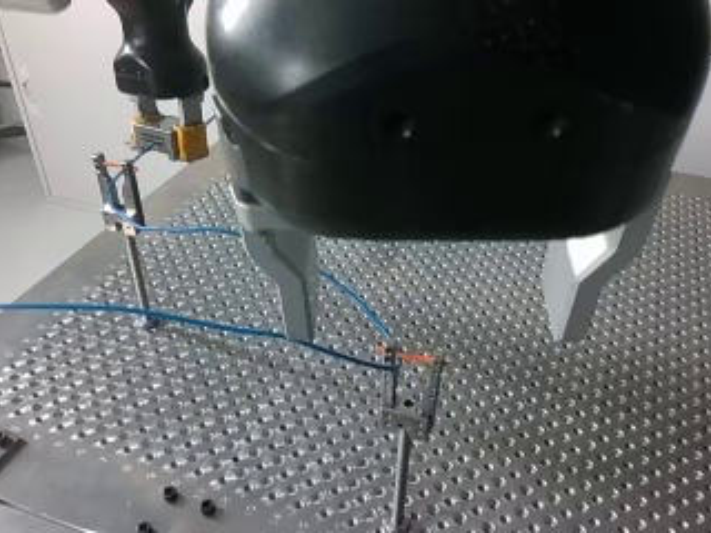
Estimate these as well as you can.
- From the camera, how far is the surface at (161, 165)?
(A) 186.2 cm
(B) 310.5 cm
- (A)
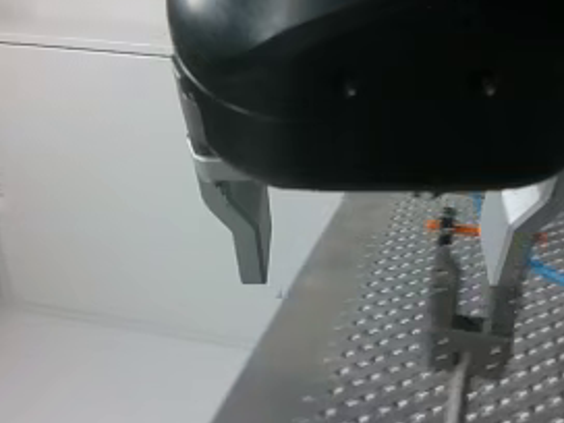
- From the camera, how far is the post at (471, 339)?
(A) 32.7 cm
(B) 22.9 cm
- (B)
